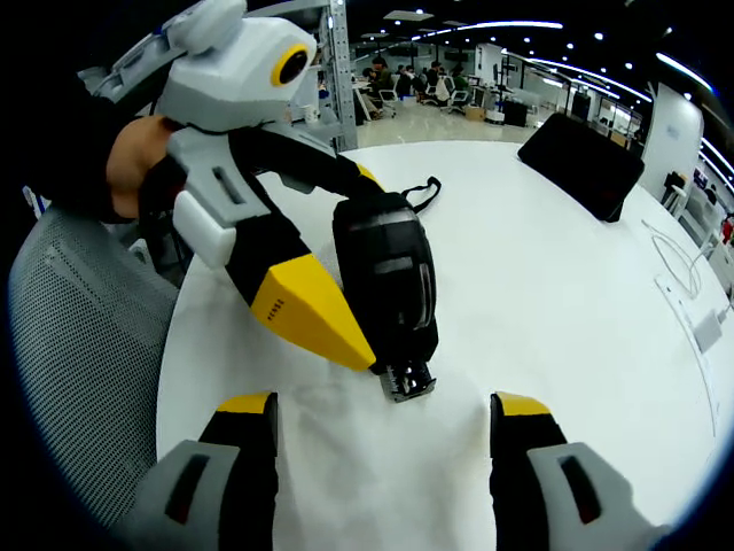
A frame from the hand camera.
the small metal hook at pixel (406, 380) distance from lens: 0.125m
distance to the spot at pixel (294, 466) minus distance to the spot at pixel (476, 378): -0.030m
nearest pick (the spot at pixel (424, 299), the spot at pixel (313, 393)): the spot at pixel (424, 299)
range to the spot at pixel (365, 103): 3.419m
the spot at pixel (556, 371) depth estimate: 0.129m
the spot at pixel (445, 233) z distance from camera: 0.229m
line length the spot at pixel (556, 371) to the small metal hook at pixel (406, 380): 0.111m
